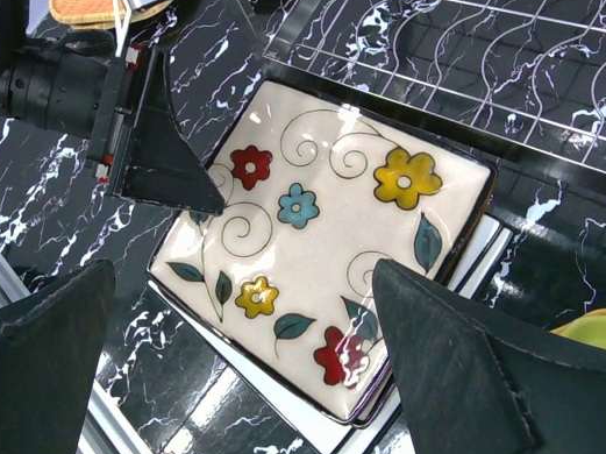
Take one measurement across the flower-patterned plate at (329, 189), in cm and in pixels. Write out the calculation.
Real size ≈ 20.9 cm
Edges: (248, 354), (388, 123)
Apparent size = √((388 − 248)² + (354 − 123)²) = 270 px
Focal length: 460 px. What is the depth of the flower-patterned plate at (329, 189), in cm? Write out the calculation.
Depth = focal length × real size / apparent size = 460 × 20.9 / 270 = 35.6 cm
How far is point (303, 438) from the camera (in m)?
0.330
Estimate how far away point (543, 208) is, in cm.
34.7
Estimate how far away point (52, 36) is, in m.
0.684
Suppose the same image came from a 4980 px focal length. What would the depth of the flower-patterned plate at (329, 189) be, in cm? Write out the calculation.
Depth = focal length × real size / apparent size = 4980 × 20.9 / 270 = 385.5 cm
